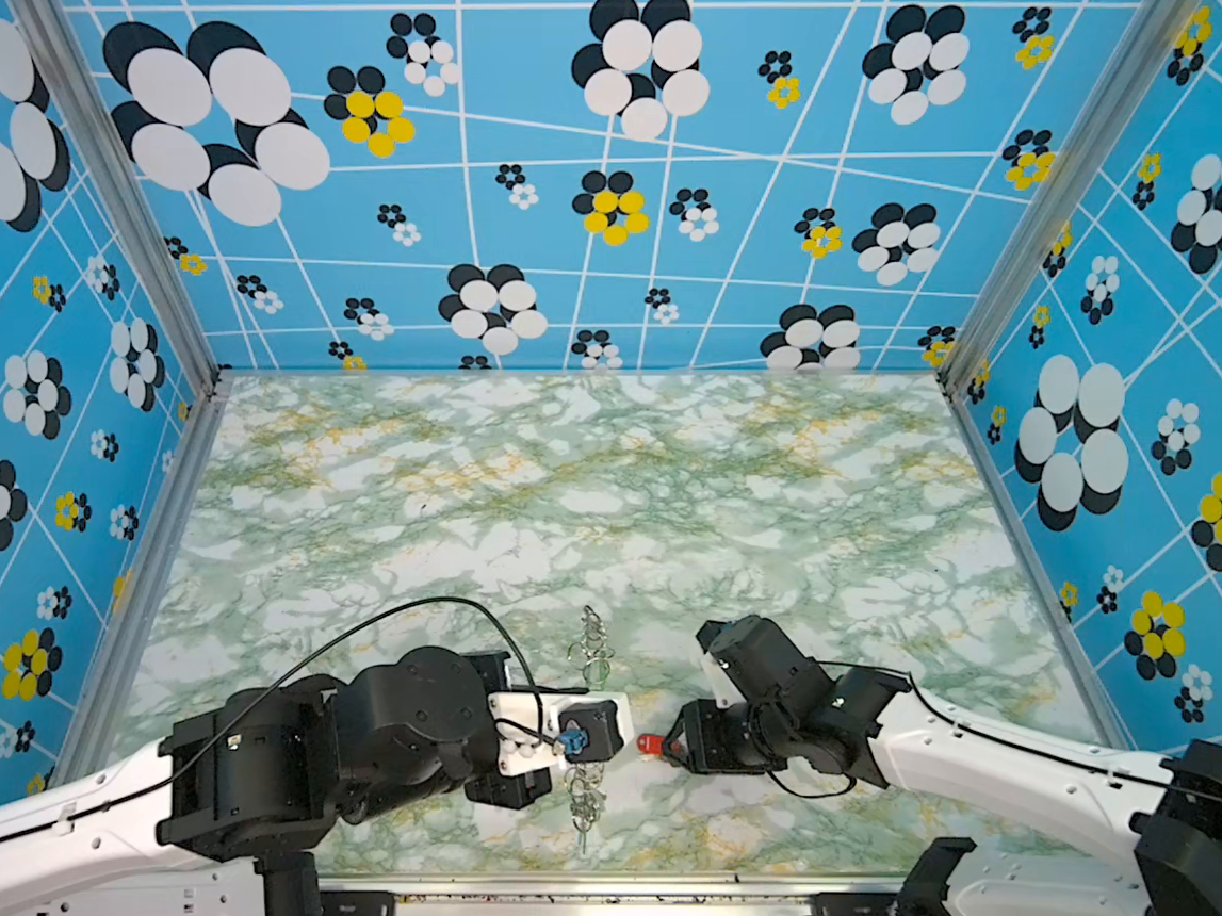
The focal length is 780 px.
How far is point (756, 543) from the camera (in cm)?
103.3
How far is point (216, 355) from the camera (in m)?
1.243
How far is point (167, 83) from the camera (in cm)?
91.2
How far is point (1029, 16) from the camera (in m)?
0.854
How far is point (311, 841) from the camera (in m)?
0.440
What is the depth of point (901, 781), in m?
0.586
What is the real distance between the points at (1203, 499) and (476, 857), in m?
0.831
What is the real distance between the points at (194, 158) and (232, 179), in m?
0.050
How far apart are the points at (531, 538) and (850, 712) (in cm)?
50.5
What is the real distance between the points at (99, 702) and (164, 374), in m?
0.468
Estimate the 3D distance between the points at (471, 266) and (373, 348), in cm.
21.6
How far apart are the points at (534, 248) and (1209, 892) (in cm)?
92.3
